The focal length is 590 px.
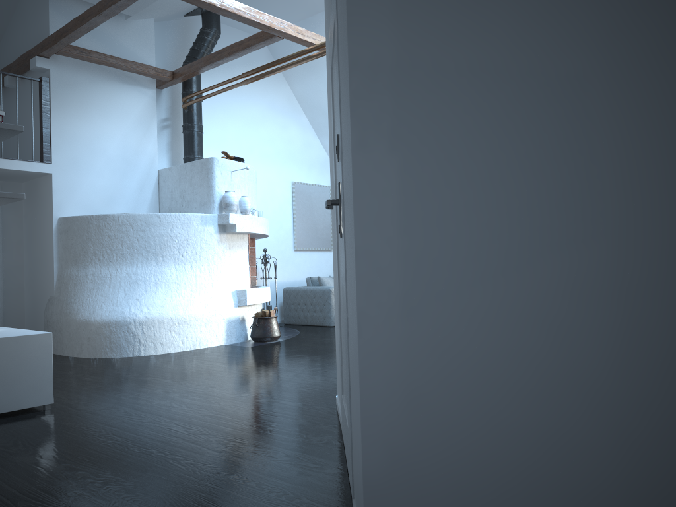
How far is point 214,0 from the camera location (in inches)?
226

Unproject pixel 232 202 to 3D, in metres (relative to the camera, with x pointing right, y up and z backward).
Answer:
(-1.29, 0.63, -7.17)

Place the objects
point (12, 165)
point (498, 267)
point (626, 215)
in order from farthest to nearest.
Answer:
point (12, 165)
point (498, 267)
point (626, 215)

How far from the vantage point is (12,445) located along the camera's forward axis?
3050 mm

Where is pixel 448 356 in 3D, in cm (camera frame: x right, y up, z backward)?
(26, -24, -139)

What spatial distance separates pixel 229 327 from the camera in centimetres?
719

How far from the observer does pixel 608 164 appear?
1.15m

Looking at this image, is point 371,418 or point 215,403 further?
point 215,403

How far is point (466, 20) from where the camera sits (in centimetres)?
136

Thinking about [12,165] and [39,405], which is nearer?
[39,405]

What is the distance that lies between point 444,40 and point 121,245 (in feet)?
19.7

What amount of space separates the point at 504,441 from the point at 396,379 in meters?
0.31

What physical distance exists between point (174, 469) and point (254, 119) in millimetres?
7670

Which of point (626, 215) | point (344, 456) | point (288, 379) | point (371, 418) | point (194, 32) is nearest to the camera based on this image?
point (626, 215)

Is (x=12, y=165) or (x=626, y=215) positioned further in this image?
(x=12, y=165)

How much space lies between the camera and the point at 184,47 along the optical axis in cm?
861

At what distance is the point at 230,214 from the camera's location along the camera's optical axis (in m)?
7.12

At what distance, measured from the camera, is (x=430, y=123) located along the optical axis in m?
1.42

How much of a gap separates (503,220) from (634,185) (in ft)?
0.90

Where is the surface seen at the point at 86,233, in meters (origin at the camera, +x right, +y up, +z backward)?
(-2.91, 0.23, -6.78)

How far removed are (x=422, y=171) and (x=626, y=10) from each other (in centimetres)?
54

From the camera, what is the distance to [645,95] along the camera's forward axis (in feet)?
3.62

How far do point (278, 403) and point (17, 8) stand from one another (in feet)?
22.4
